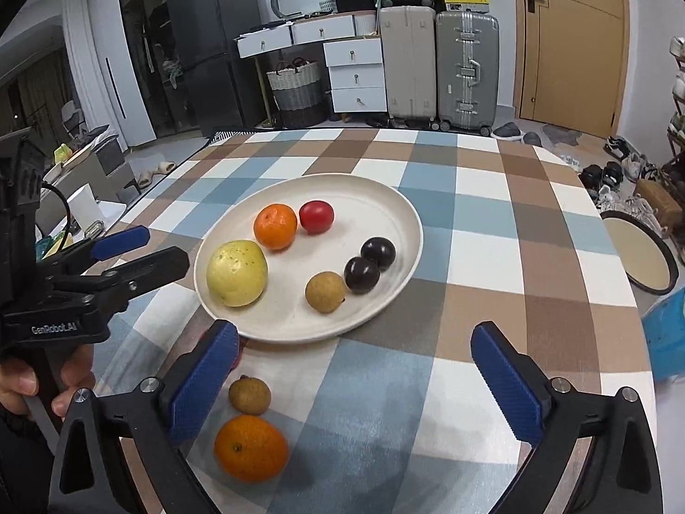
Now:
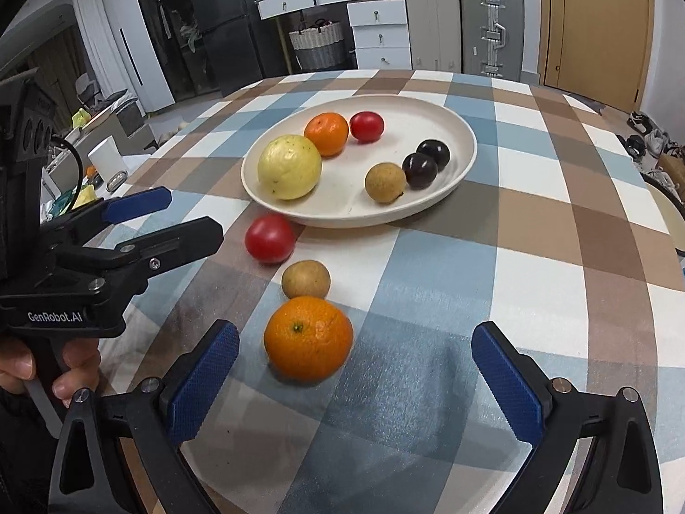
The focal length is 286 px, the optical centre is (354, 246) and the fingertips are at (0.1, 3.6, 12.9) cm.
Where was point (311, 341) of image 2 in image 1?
[249, 458]
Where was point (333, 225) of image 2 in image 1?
[274, 340]
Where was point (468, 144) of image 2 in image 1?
[415, 237]
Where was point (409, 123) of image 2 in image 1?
[359, 211]
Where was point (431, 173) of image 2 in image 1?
[372, 278]
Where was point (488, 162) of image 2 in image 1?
[439, 252]
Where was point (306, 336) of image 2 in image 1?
[245, 455]
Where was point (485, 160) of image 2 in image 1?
[435, 250]
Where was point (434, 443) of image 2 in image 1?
out of view
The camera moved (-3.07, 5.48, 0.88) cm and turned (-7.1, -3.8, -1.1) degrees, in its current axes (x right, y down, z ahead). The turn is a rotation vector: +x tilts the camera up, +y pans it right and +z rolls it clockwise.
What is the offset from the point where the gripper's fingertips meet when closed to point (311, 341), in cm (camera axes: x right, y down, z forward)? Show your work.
Match in image 1: (249, 458)
Lens distortion: too large to triangulate
Estimated depth ≈ 12.0 cm
Right of the camera ≈ -1.9 cm
Down from the camera ≈ 4.2 cm
Offset = (right, down, depth) − fingertips = (-1.9, 4.2, 12.0) − (0.1, 3.6, 12.9) = (-2.0, 0.6, -0.9) cm
Between the fingers? maybe
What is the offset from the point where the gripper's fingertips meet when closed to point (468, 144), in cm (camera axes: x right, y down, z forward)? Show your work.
Match in image 1: (415, 237)
Lens distortion: too large to triangulate
Estimated depth ≈ 22.2 cm
Right of the camera ≈ 9.8 cm
Down from the camera ≈ -8.8 cm
Offset = (right, down, depth) − fingertips = (9.8, -8.8, 22.2) − (0.1, 3.6, 12.9) = (9.7, -12.4, 9.3) cm
Between the fingers? no
